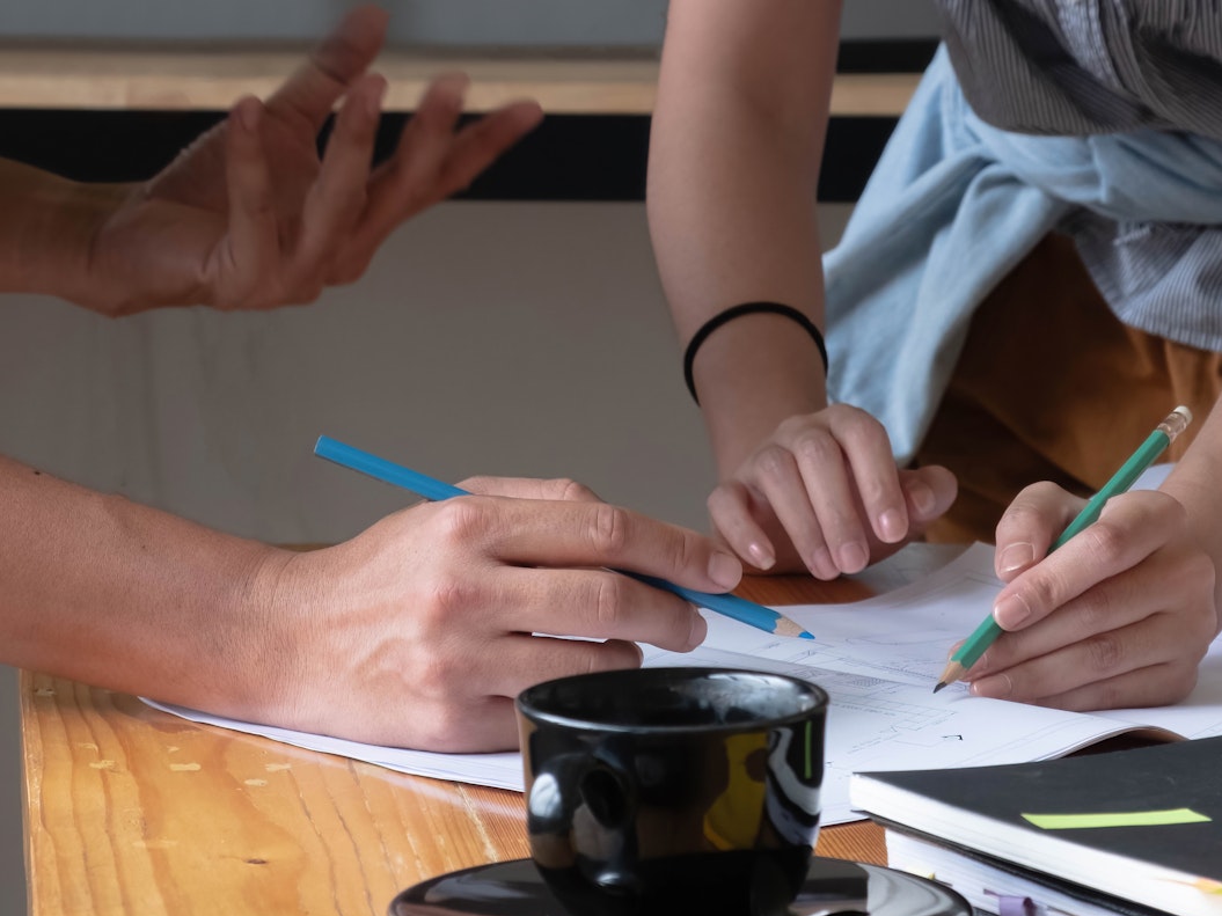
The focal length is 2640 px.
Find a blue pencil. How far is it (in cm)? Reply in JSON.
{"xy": [445, 491], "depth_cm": 93.1}
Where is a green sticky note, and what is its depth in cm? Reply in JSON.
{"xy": [1112, 818], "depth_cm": 69.7}
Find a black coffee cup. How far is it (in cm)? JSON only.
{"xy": [672, 801], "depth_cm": 62.9}
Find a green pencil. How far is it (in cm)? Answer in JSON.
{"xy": [1075, 524], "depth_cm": 93.7}
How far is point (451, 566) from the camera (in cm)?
86.0
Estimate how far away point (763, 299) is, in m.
1.29
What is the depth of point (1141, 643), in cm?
92.6
